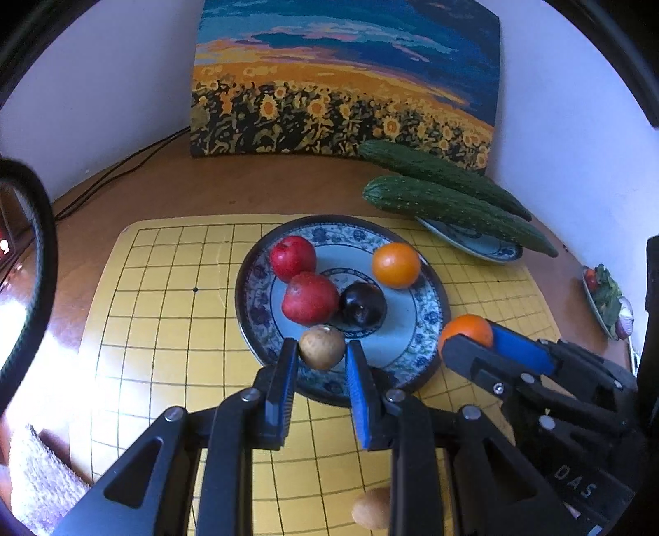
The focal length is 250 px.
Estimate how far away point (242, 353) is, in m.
0.141
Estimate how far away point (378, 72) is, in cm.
24.9
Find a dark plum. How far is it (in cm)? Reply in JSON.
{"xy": [363, 304], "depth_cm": 14.4}
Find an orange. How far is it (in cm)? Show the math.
Location: (396, 264)
Edge pixels: (396, 242), (396, 289)
Apparent span = 289 - 242 = 47 px
Physical span ≈ 3.2 cm
Depth = focal length * physical span / apparent span = 250 * 3.2 / 47 = 17.0 cm
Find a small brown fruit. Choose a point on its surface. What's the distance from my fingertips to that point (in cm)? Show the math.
Where the fingertips would meet: pixel (319, 347), depth ≈ 13.1 cm
Small brown fruit: pixel (322, 347), depth ≈ 10.9 cm
Ahead = object depth - fingertip depth = 10.9 - 13.1 = -2.2 cm
Right of the fingertips ≈ 0.1 cm
Down from the fingertips ≈ -0.6 cm
Distance = sqrt(ahead^2 + right^2 + down^2) = sqrt((-2.2)^2 + 0.1^2 + (-0.6)^2) = 2.3 cm
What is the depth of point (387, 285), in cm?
17.3
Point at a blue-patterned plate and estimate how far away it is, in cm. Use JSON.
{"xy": [432, 317], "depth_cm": 16.8}
